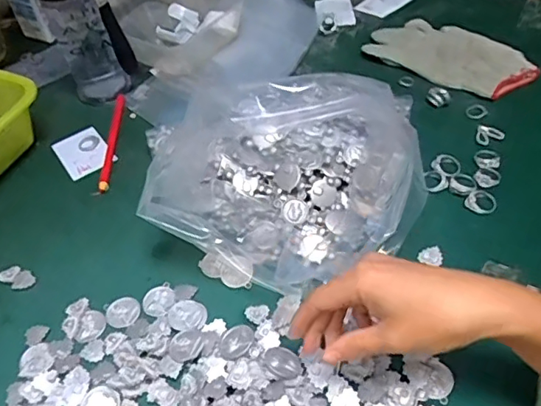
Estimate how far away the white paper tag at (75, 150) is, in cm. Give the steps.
Edge pixels: (61, 164), (105, 142)
Actual size: about 5.6 cm
Apparent size = sqrt((105 - 61)^2 + (164 - 142)^2) = 49 px
Focal length: about 540 px
Distance = focal length * actual size / apparent size = 540 * 5.6 / 49 = 61.7 cm
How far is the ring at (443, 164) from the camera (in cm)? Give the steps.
Edge pixels: (430, 165), (460, 165)
Actual size: about 3.0 cm
Apparent size = 460 - 430 = 30 px
Distance = focal length * actual size / apparent size = 540 * 3.0 / 30 = 54.0 cm
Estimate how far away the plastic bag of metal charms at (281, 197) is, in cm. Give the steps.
Edge pixels: (141, 191), (426, 190)
Actual size: about 26.9 cm
Apparent size = sqrt((426 - 141)^2 + (191 - 190)^2) = 285 px
Distance = focal length * actual size / apparent size = 540 * 26.9 / 285 = 51.0 cm
